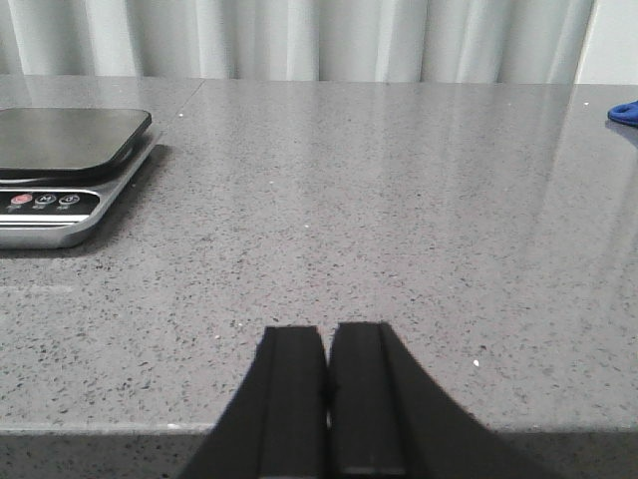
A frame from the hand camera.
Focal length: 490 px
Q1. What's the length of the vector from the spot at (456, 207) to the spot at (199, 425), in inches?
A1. 10 inches.

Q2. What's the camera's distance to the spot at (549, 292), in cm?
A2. 28 centimeters.

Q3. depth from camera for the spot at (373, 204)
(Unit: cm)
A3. 38 centimeters.

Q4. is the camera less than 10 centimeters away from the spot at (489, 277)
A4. No.

